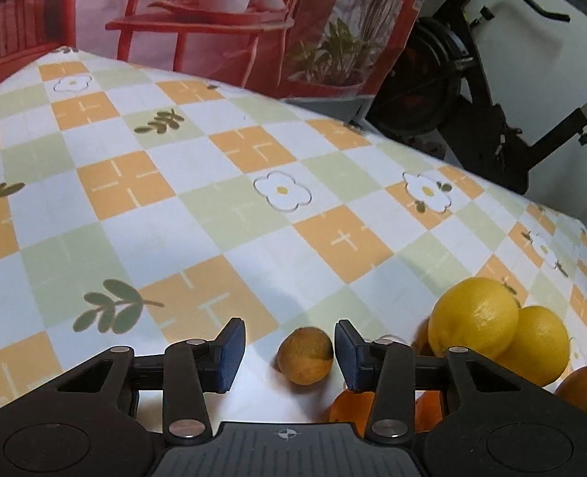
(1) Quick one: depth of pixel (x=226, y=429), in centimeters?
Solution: around 6.0 cm
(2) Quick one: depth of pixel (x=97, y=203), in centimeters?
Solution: around 19.6 cm
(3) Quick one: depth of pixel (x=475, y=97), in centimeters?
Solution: around 101.7 cm
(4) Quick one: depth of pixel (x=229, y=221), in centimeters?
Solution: around 22.0 cm
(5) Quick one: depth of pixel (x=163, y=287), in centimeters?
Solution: around 17.6 cm
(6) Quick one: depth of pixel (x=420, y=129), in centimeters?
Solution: around 122.0 cm
